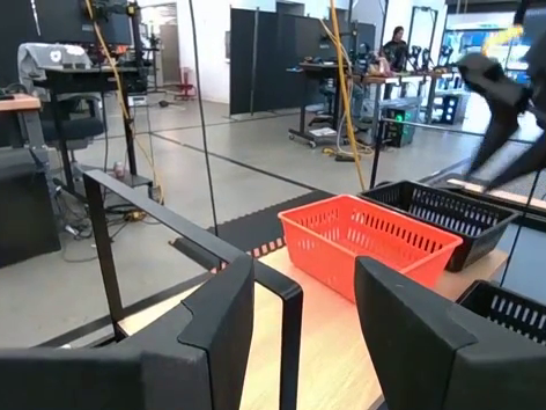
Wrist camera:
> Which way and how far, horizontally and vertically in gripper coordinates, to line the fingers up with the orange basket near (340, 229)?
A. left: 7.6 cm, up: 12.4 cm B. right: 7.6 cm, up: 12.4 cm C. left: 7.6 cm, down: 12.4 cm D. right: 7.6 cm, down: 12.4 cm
D. right: 7.6 cm, down: 12.4 cm
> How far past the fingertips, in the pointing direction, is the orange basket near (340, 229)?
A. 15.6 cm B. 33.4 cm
B. 33.4 cm
